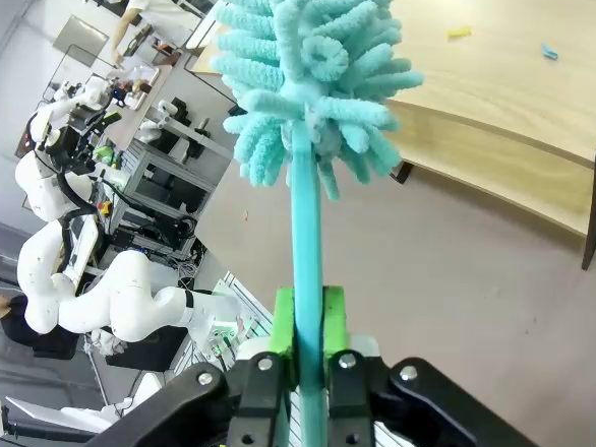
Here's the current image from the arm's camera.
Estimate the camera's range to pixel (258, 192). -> Roughly 1010 mm from the viewpoint.
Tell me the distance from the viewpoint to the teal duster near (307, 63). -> It's 108 mm away.
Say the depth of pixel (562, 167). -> Pixel (562, 167) sits about 377 mm away.
